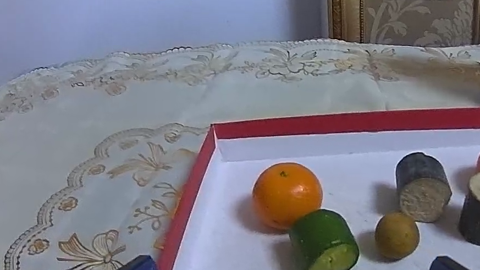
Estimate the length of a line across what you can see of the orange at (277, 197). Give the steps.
Physical span: about 4.3 cm
Opposite edges: (256, 212), (314, 174)
Span in pixels = sqrt((314 - 256)^2 + (212 - 174)^2) = 69 px
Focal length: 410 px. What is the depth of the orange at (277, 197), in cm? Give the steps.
Distance from the camera = focal length * physical span / span in pixels = 410 * 4.3 / 69 = 25.6 cm
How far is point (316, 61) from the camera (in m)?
0.575
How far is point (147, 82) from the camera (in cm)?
53.5
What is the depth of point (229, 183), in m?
0.311
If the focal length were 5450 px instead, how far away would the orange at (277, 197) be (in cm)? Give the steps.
Distance from the camera = focal length * physical span / span in pixels = 5450 * 4.3 / 69 = 339.6 cm
